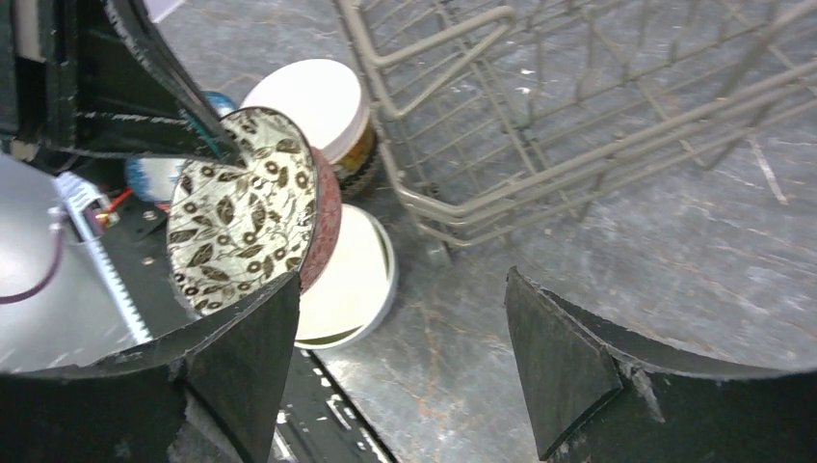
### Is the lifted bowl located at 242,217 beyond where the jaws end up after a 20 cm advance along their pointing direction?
No.

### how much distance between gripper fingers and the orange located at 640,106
Can't see any orange.

